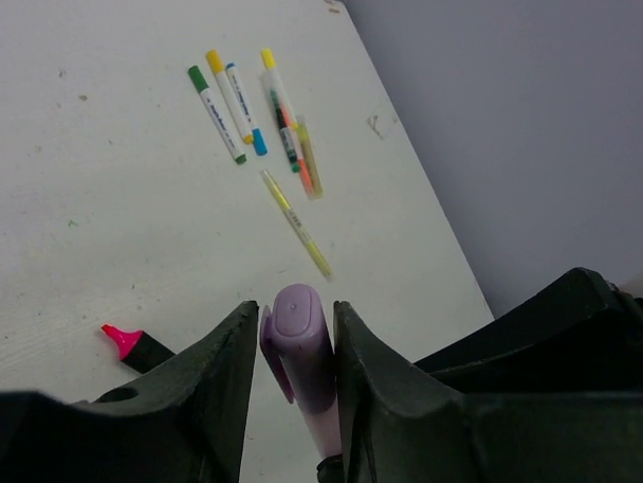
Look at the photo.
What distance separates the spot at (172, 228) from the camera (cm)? 38.7
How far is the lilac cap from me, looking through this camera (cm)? 12.5
